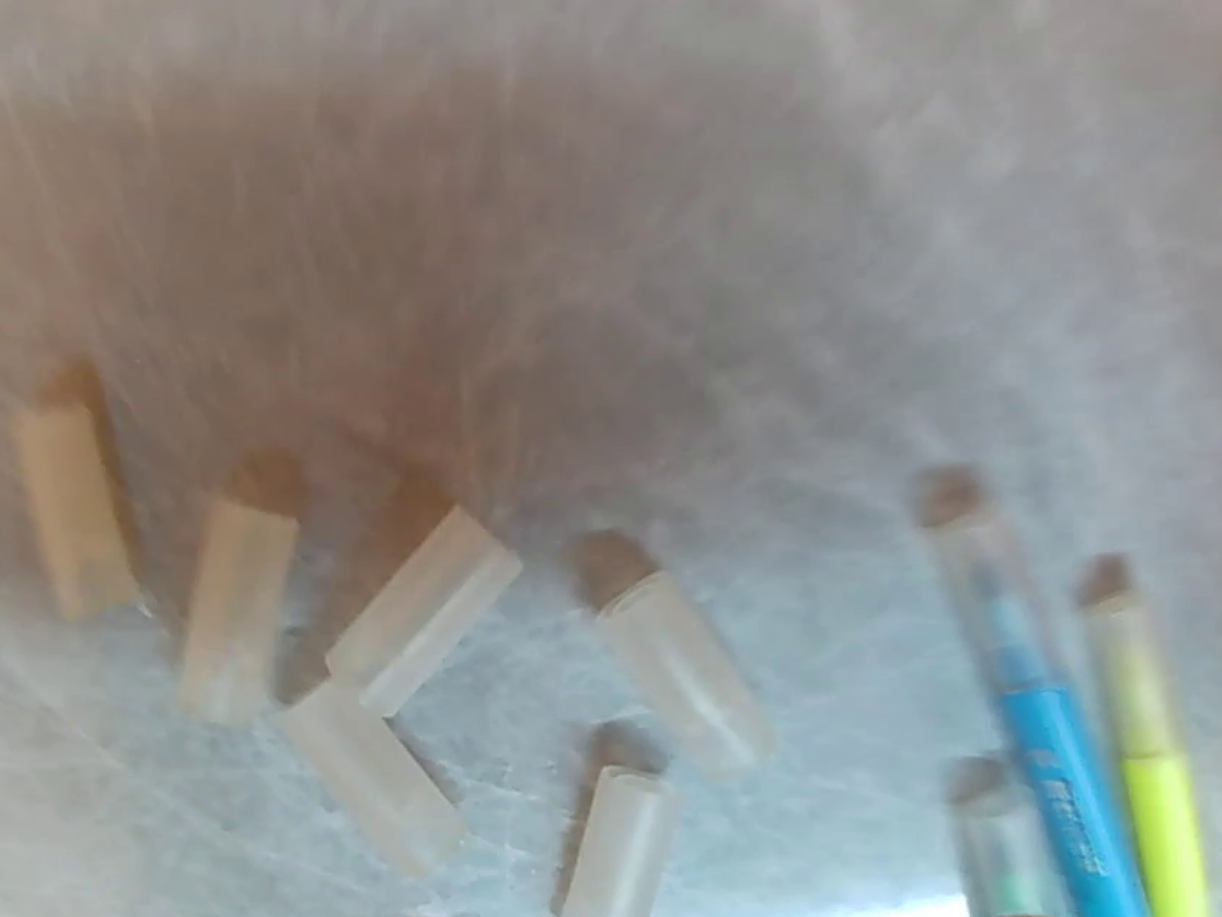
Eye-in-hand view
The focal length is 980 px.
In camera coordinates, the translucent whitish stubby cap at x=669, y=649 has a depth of seventeen centimetres.
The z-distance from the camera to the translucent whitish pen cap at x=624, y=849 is seventeen centimetres.
